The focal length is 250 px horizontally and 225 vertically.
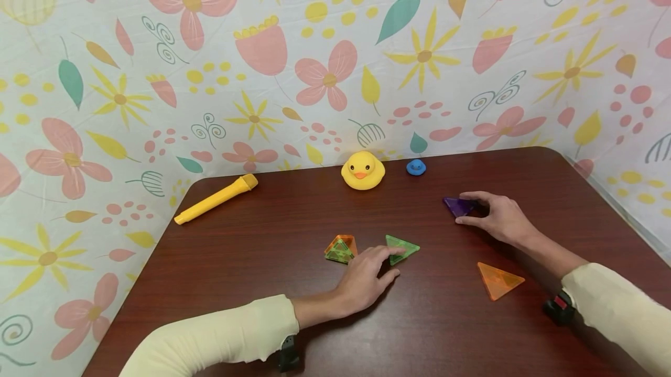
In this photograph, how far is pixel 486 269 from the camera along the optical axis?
1.446 ft

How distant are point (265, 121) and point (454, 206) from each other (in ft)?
1.543

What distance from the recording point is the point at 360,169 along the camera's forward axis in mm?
575

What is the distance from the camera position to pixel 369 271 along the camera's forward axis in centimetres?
40.9

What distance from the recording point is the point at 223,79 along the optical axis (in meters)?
0.483

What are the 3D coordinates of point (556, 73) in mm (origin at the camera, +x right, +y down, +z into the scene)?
(431, -239, 466)

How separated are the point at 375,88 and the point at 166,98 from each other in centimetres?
45.2

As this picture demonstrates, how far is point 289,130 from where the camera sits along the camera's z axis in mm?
592

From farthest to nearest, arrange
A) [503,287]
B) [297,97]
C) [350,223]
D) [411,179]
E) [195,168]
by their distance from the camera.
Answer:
[195,168] → [411,179] → [350,223] → [297,97] → [503,287]

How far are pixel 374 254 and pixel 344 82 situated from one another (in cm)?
36.8

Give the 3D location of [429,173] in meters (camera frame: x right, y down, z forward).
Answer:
(0.261, -0.042, 0.627)

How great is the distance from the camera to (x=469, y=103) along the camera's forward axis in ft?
1.662

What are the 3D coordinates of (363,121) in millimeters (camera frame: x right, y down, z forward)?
(87, -176, 580)

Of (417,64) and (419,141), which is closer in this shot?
(417,64)

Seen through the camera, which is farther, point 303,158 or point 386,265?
point 303,158

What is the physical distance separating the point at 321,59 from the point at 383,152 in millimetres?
309

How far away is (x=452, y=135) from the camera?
1.940 ft

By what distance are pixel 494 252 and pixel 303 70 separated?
519 millimetres

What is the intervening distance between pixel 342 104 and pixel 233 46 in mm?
233

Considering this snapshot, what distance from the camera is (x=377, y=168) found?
0.599 metres

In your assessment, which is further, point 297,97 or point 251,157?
point 251,157

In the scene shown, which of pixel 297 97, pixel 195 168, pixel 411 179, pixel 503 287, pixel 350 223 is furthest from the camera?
pixel 195 168

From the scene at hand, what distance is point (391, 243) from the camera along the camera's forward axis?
20.16 inches
